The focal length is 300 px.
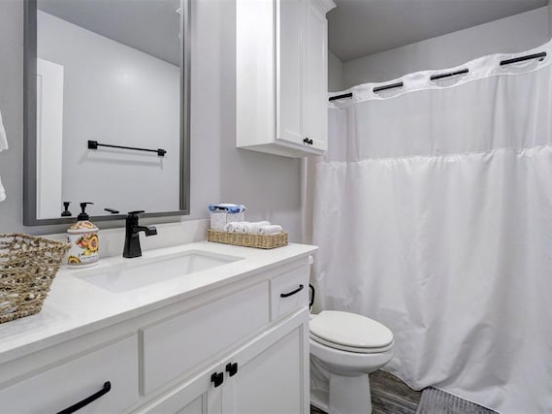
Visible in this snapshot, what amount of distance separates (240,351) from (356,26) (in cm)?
228

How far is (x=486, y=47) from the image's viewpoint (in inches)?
84.1

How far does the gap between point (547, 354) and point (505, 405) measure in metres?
0.36

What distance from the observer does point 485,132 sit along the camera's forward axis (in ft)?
5.54

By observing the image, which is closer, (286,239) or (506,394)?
(286,239)

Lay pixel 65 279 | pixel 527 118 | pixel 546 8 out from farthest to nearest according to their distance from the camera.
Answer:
1. pixel 546 8
2. pixel 527 118
3. pixel 65 279

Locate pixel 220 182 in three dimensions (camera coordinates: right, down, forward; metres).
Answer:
(-0.28, -0.12, 1.51)

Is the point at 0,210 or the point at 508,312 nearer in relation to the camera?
the point at 0,210

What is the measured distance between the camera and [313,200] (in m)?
2.22

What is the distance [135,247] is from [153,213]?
0.19 meters

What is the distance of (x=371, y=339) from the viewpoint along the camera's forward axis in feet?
4.76

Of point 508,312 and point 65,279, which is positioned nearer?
point 65,279

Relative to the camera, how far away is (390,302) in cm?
194

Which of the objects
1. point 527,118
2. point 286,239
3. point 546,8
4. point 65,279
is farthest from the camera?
point 546,8

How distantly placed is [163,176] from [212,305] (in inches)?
27.4

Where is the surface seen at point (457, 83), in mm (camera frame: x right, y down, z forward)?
(1092, -740, 1767)

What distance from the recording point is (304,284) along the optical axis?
121cm

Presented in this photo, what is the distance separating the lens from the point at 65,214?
0.99 meters

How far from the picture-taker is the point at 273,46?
56.5 inches

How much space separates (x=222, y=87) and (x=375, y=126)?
108 cm

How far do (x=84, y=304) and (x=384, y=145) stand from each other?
6.15ft

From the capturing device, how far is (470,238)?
1.72 m

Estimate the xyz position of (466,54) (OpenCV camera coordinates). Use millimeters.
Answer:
(1434, -1146, 2213)
